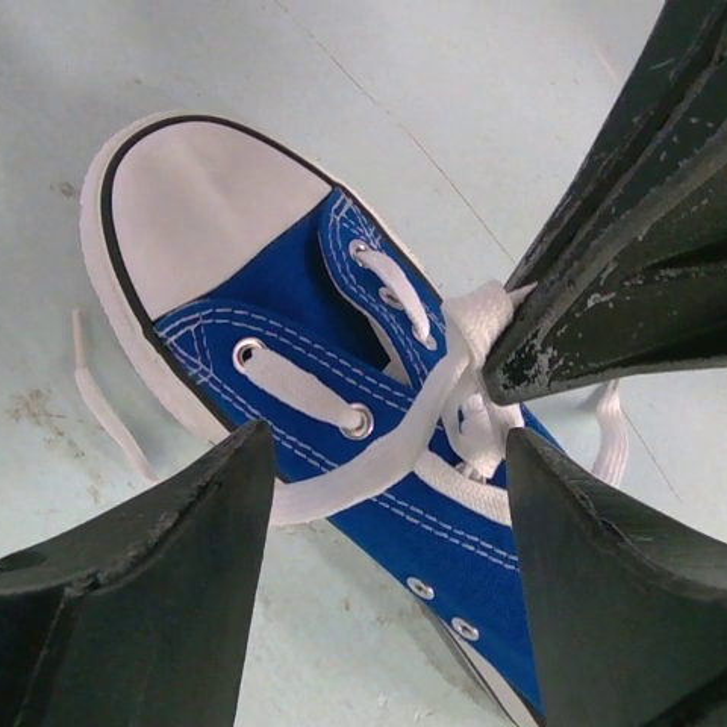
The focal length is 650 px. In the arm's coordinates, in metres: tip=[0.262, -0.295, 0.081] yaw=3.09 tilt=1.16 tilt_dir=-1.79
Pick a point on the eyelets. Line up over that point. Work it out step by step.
Eyelets: at (358, 421)
Going straight down, the gripper lands at: (374, 445)
Offset right in the picture ≈ 0.001 m
Offset up in the picture ≈ 0.008 m
Picture right, in the arm's axes = (cos(yaw), sin(yaw)) = (cos(3.09), sin(3.09)) = (-0.999, 0.052)
Picture up, in the arm's axes = (-sin(yaw), cos(yaw)) = (-0.052, -0.999)
Move = offset right * picture right + offset up * picture up = 0.001 * (-0.999, 0.052) + 0.008 * (-0.052, -0.999) = (-0.001, -0.008) m
Target = tip + move = (0.262, -0.295) + (-0.001, -0.008) = (0.261, -0.303) m
Distance to move = sqrt((-0.001)^2 + (-0.008)^2) = 0.008 m
Lined up already (within 0.02 m)? 0.008 < 0.02, so yes
